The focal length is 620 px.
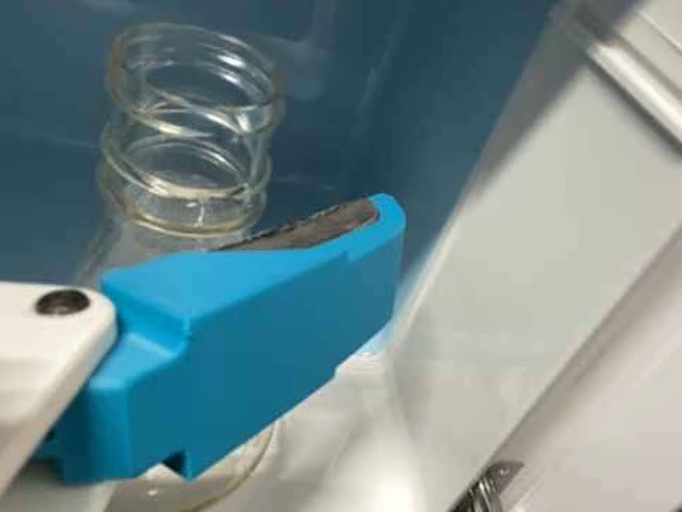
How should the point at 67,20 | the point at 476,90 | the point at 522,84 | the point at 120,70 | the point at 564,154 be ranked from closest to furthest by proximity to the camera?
the point at 120,70 → the point at 564,154 → the point at 522,84 → the point at 476,90 → the point at 67,20

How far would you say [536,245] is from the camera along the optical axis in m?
0.176

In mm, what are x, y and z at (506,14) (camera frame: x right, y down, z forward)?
(55, -80, 210)

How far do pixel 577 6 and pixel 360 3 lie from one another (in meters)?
0.142

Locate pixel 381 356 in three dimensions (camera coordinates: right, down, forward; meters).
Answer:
(0.018, 0.044, 0.269)

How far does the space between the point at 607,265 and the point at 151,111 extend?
110mm

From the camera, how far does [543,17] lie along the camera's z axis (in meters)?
0.187

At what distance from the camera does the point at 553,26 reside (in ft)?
0.592

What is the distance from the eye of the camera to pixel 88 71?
29.6cm

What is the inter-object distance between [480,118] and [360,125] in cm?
12.7

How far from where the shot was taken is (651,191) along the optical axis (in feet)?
0.451

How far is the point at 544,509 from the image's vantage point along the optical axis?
0.179 metres

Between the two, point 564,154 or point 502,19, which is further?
point 502,19

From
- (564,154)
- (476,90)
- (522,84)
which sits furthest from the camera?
(476,90)

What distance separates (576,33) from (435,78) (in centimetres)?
9.4

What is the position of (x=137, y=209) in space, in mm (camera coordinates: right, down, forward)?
(-46, -10, 142)

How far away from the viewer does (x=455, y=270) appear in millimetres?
221

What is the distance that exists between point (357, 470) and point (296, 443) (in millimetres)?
25

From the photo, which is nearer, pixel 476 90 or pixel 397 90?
pixel 476 90

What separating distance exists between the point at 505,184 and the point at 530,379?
6.2cm

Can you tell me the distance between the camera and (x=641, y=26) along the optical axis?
0.486ft

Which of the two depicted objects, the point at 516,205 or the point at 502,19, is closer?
the point at 516,205

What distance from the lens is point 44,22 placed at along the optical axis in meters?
0.277
